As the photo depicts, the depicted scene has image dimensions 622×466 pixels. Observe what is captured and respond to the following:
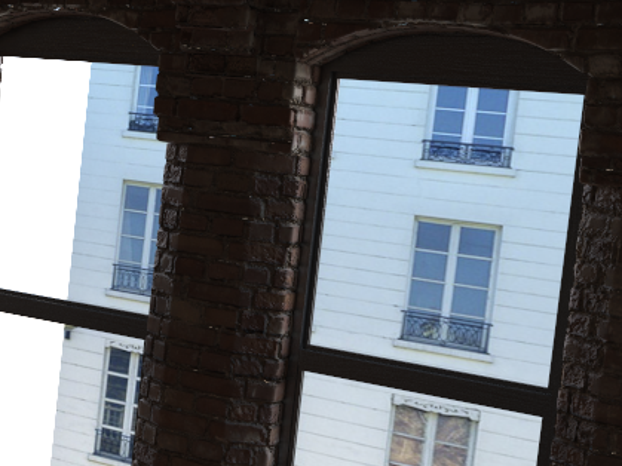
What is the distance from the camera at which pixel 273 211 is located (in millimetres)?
4463

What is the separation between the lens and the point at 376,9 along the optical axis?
4.22 m

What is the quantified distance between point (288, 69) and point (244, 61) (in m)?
0.15

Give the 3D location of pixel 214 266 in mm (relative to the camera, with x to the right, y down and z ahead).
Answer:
(-331, 115, 4506)

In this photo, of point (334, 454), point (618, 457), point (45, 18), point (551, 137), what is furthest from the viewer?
point (45, 18)

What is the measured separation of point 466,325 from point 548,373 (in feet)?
0.97

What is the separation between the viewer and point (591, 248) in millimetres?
4038

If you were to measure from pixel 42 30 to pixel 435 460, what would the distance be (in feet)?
7.18

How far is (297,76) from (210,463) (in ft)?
4.45

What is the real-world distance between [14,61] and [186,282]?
125 centimetres

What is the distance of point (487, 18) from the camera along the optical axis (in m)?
4.07

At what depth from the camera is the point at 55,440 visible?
16.4 feet

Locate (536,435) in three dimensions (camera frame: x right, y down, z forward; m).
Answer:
(0.70, 0.63, 4.23)

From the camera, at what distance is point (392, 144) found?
4.45 meters

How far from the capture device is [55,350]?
499 centimetres

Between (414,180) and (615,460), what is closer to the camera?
(615,460)

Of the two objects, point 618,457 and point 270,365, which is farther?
point 270,365

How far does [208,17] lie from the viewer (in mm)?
4316

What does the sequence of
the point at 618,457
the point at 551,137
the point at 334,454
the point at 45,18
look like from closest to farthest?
the point at 618,457 < the point at 551,137 < the point at 334,454 < the point at 45,18

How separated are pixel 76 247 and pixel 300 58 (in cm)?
124

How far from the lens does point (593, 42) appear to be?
394cm

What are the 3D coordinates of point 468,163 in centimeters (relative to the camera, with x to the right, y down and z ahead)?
(50, -22, 434)

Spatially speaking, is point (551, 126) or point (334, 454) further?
point (334, 454)
